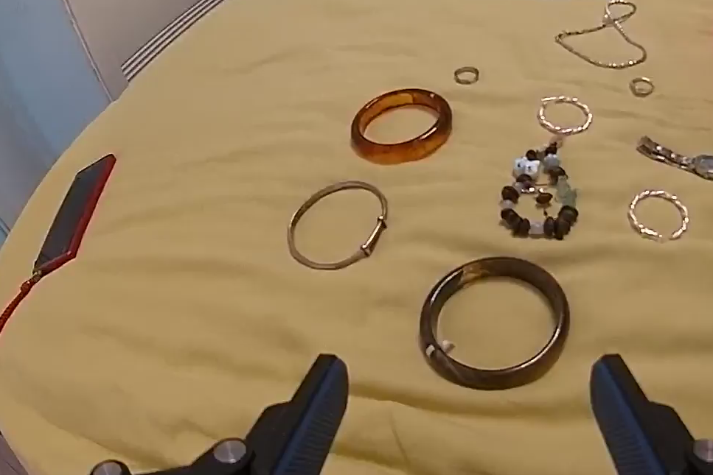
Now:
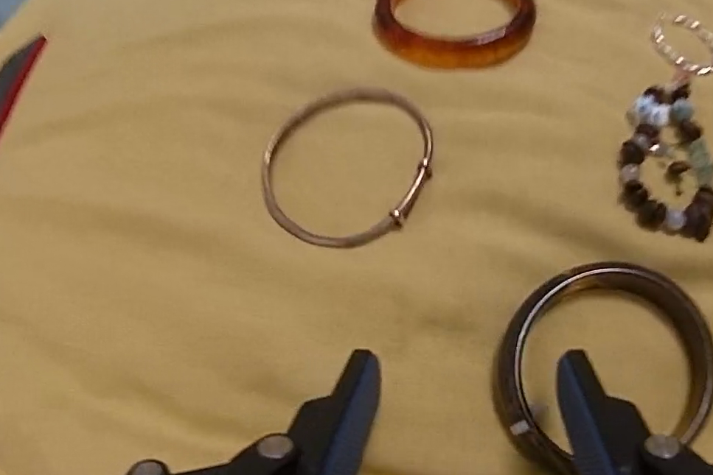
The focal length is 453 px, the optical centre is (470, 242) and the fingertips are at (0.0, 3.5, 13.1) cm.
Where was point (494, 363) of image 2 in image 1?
[419, 322]
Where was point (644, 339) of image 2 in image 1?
[521, 303]
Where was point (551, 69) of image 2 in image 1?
[463, 152]
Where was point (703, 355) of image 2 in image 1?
[558, 309]
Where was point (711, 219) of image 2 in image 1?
[569, 225]
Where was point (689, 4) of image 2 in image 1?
[571, 85]
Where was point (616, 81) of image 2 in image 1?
[506, 151]
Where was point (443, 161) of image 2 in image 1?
[393, 218]
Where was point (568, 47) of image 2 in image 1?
[475, 136]
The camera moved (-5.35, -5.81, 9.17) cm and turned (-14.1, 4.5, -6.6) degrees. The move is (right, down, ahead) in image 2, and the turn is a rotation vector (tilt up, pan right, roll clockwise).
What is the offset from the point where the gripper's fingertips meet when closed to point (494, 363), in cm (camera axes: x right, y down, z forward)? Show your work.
In image 1: (419, 322)
Lens distortion: small
Without the rotation = (419, 322) rotated by (14.1, -4.5, 6.6) degrees = (381, 202)
Shift in y = 202 - 363 = -161 px
Pixels from centre = 202 - 242 = -40 px
Depth = (focal length * move down - pixels from centre * move ahead) / shift = (453 * (-5.81) - (-40) * 9.17) / (-161) = (-2631.93 - (-366.8)) / (-161) = -2265.13 / (-161) = 14.1 cm
Right of the camera = (x - centre x) * depth / focal length = (494 - 470) * 14.1 / 453 = 0.7 cm
Down from the camera = (y - centre y) * depth / focal length = (363 - 242) * 14.1 / 453 = 3.8 cm
From the fingertips = (right, down, depth) - fingertips = (0.7, 3.8, 14.1) - (0.0, 3.5, 13.1) = (0.7, 0.3, 1.0) cm
Between the fingers? maybe
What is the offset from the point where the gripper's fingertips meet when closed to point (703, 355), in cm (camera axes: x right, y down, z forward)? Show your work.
In image 1: (558, 309)
Lens distortion: too large to triangulate
Depth by eye ≈ 13.8 cm
Right of the camera ≈ 8.0 cm
Down from the camera ≈ 3.9 cm
From the fingertips = (right, down, depth) - fingertips = (8.0, 3.9, 13.8) - (0.0, 3.5, 13.1) = (8.0, 0.4, 0.7) cm
Between the fingers? no
